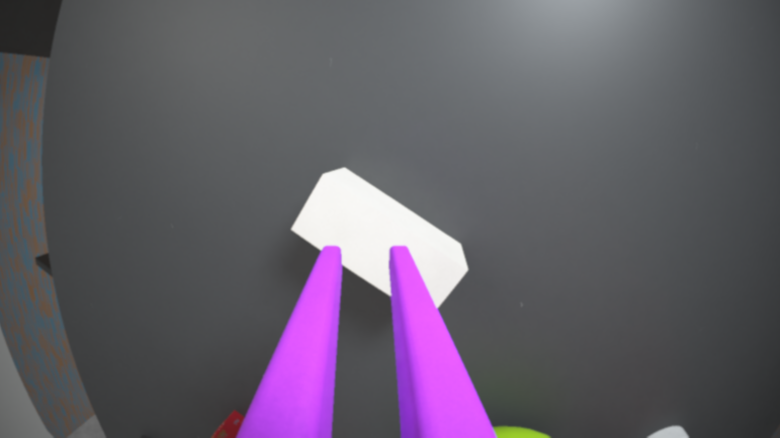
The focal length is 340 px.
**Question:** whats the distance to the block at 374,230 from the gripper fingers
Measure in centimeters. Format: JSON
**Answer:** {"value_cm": 3}

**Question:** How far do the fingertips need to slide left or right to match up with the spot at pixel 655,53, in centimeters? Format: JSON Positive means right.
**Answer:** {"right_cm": 18}

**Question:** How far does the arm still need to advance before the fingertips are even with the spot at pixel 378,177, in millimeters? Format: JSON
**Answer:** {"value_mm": 72}

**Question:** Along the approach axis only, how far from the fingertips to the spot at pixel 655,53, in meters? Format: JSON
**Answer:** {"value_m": 0.06}

